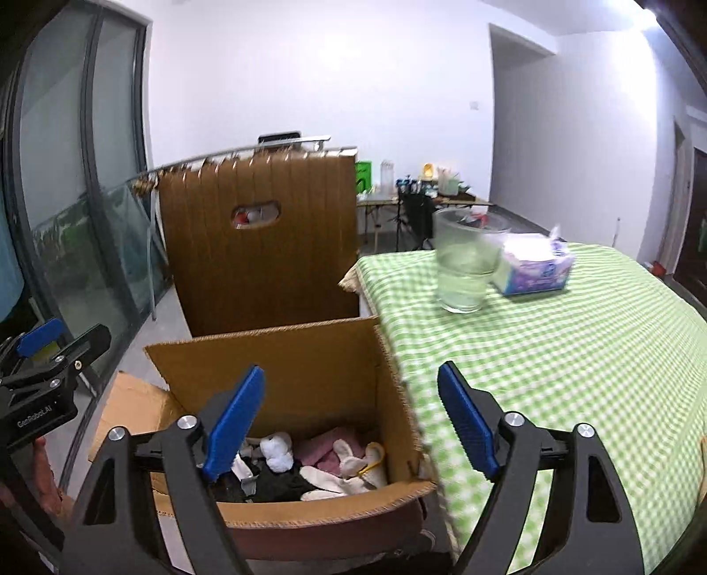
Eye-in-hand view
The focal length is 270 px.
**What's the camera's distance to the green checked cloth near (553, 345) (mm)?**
The camera sees the green checked cloth near (553, 345) at a depth of 238 millimetres.

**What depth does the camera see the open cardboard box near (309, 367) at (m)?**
Looking through the camera, the open cardboard box near (309, 367) is about 0.32 metres away.

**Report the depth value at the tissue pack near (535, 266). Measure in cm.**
The z-distance from the camera to the tissue pack near (535, 266) is 30 centimetres.

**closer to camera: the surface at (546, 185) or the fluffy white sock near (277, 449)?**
Checking the surface at (546, 185) against the fluffy white sock near (277, 449), the one with less depth is the fluffy white sock near (277, 449).

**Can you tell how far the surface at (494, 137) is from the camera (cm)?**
From where the picture was taken, the surface at (494, 137) is about 321 centimetres away.

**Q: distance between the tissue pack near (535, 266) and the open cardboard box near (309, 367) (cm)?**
distance from the tissue pack near (535, 266) to the open cardboard box near (309, 367) is roughly 32 centimetres

